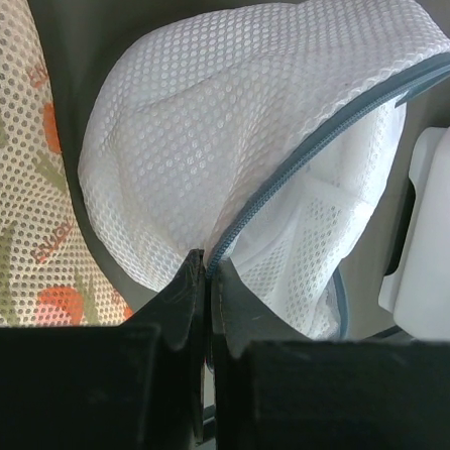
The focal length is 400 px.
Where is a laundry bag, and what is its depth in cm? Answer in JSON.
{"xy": [244, 127], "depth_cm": 14.3}
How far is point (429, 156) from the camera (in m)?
0.383
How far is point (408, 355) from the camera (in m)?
0.032
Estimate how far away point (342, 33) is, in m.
0.143
